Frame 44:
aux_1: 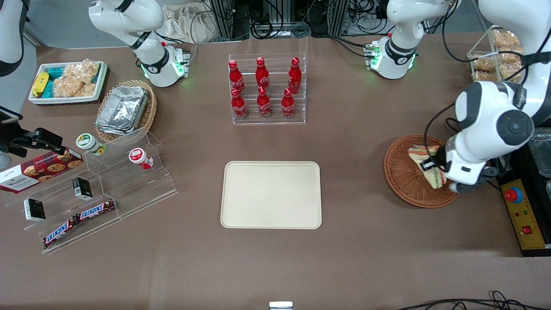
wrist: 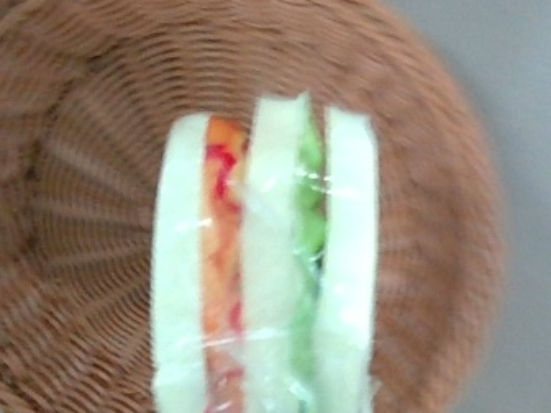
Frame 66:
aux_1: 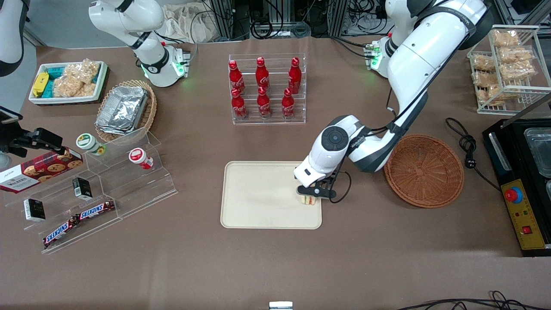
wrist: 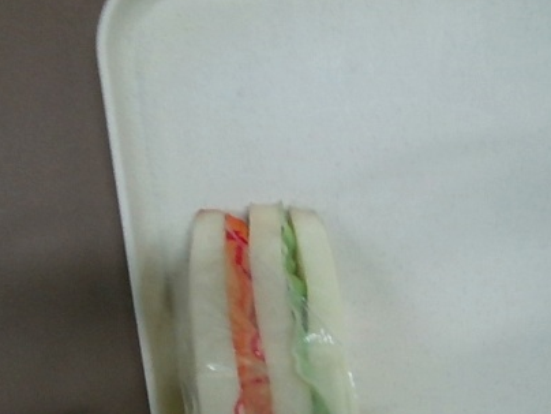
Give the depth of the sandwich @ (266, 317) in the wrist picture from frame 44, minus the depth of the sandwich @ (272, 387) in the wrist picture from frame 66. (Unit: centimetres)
-3.9cm
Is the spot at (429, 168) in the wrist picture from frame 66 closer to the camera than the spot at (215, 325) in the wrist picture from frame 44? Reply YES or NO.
NO
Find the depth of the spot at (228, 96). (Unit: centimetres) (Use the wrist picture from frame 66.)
21.5cm
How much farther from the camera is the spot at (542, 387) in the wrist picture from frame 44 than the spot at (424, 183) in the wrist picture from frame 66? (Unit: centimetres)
13.6cm
